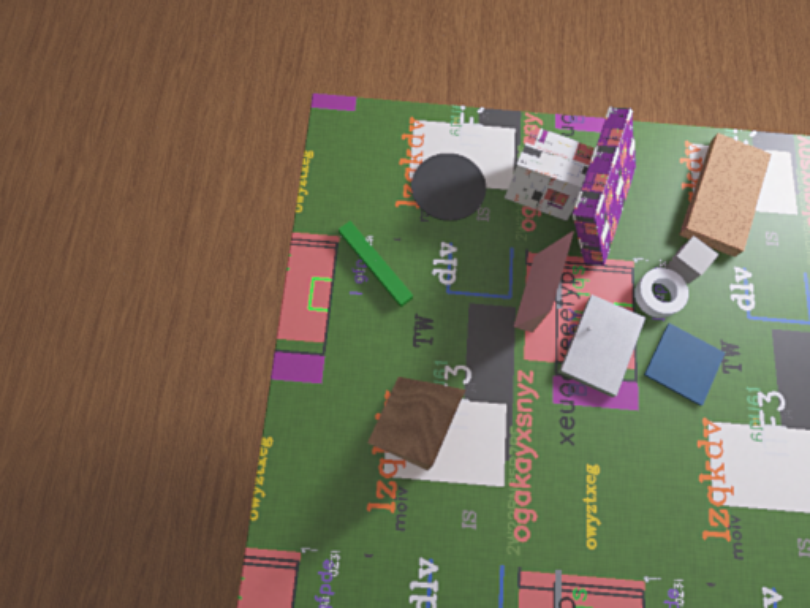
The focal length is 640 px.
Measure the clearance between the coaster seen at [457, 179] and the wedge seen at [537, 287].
9cm
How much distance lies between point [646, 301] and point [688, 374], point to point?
10cm
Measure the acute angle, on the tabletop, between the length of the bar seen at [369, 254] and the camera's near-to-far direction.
44 deg
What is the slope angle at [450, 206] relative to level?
0 deg
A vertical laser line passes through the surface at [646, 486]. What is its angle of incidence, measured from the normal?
0 deg
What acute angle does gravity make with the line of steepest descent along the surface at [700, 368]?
90 deg
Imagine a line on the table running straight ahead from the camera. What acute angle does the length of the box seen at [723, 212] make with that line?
19 deg
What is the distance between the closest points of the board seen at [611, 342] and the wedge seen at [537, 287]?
4cm
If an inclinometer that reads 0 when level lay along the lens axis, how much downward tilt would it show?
72 deg
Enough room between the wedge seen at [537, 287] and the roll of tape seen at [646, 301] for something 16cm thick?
No
